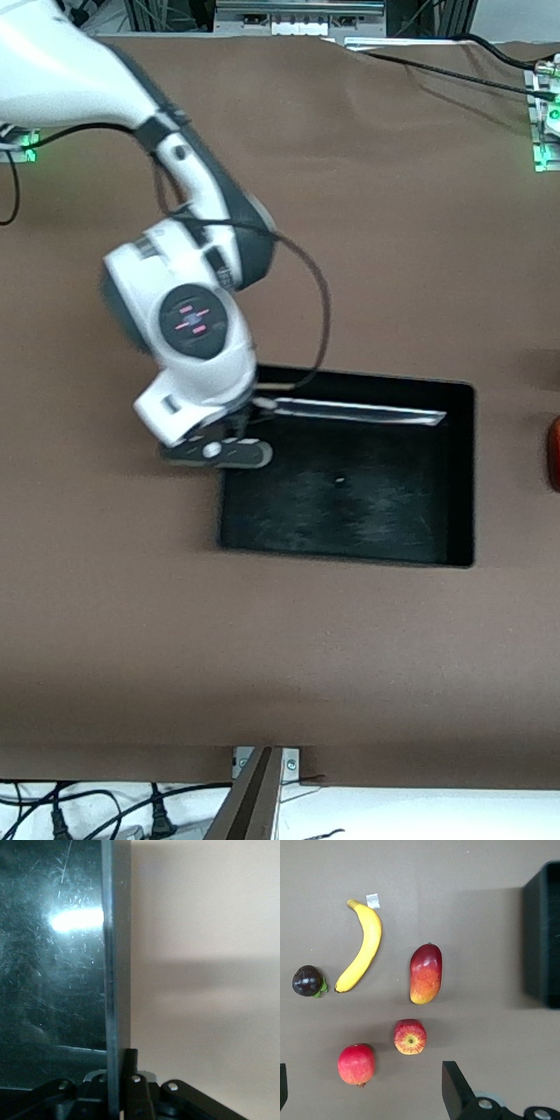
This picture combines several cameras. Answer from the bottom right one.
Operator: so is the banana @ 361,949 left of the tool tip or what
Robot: Yes
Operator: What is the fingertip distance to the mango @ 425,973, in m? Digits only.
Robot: 0.350
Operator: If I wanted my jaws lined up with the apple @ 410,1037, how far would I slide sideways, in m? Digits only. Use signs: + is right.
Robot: 0.063
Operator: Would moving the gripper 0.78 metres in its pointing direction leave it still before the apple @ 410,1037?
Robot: No
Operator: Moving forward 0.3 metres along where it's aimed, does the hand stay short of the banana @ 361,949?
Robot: Yes
